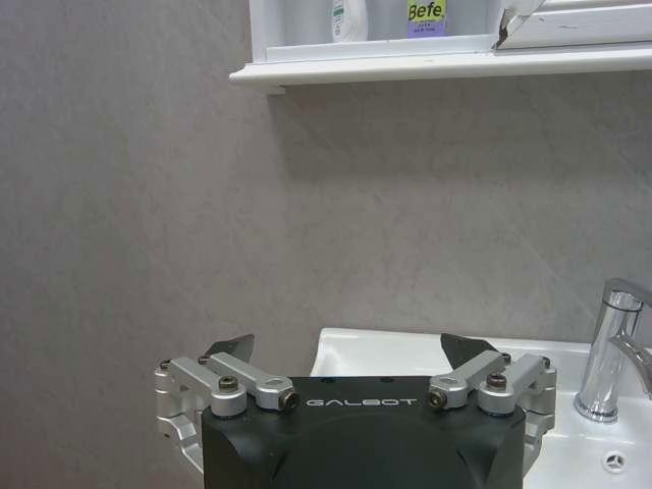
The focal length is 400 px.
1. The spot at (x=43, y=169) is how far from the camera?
approximately 67.4 cm
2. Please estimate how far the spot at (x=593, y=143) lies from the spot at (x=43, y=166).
approximately 84.8 cm
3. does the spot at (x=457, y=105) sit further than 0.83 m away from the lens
no
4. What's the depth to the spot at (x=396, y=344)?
approximately 61.5 cm
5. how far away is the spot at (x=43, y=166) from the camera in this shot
approximately 67.3 cm
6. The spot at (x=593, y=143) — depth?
approximately 51.4 cm
